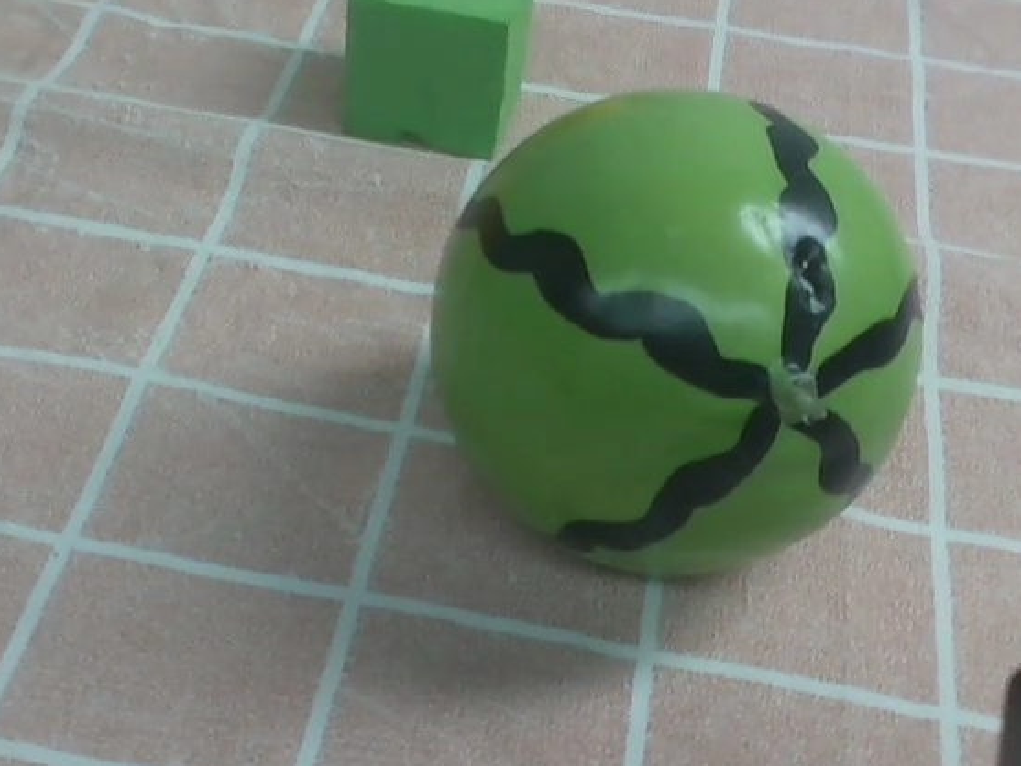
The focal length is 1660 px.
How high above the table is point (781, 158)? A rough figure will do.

7 centimeters

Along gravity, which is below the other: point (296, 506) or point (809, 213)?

point (296, 506)

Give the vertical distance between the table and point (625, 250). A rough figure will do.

7 centimeters

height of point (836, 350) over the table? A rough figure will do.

6 centimeters

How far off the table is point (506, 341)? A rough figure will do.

5 centimeters

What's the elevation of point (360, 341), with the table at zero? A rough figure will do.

0 centimeters

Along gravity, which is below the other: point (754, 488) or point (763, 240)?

point (754, 488)

